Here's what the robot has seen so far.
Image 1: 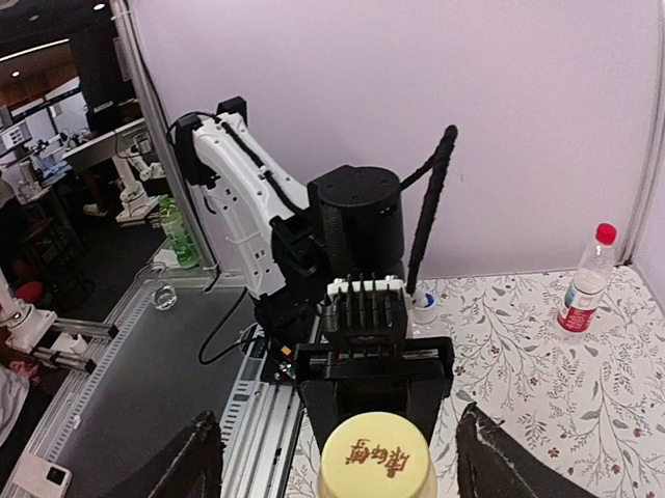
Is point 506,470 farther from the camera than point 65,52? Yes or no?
No.
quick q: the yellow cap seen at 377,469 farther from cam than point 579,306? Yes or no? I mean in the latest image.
No.
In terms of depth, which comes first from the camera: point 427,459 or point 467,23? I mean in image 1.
That would be point 427,459.
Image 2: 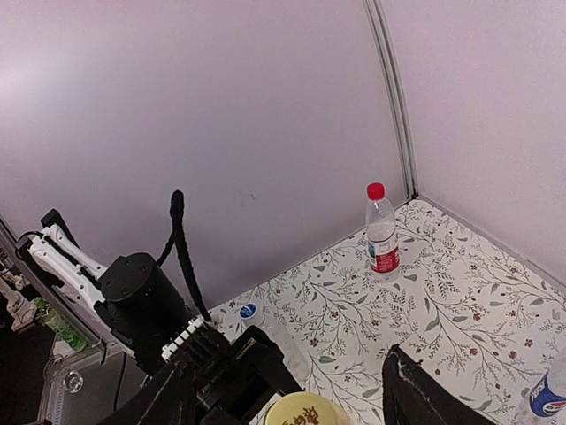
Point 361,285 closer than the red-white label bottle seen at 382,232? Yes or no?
No.
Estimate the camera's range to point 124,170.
I'd say 22.6 inches.
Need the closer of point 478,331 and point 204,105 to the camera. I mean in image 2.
I'd say point 478,331.
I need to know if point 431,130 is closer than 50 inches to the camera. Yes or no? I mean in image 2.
Yes.
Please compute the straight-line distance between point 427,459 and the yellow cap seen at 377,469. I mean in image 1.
I'd say 0.5 inches.
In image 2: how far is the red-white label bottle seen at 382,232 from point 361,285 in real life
~6.1 inches
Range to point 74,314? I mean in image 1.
83.0 inches, roughly.
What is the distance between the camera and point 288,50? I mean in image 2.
It's roughly 23.2 inches from the lens.
